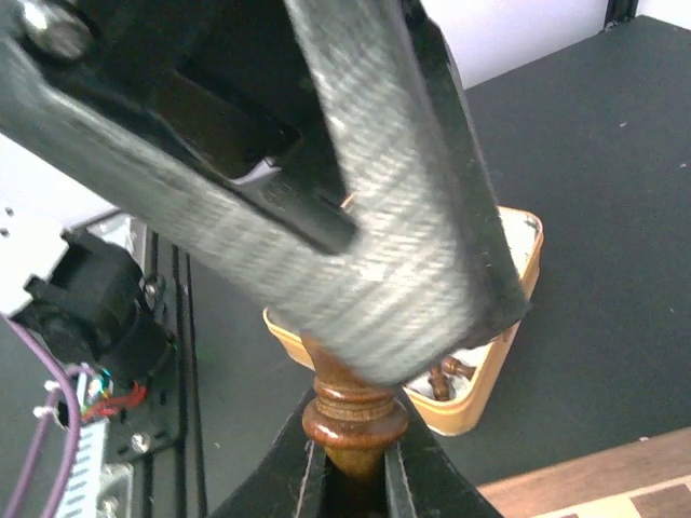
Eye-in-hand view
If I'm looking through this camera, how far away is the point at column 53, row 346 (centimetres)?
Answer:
approx. 32.5 cm
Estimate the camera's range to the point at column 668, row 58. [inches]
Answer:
approx. 20.8 in
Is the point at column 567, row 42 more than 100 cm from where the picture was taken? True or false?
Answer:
false
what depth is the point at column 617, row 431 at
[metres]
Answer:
approx. 0.279 m
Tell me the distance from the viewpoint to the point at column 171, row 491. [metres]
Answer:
approx. 0.334 m
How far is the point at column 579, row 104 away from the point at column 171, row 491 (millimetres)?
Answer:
approx. 599 mm
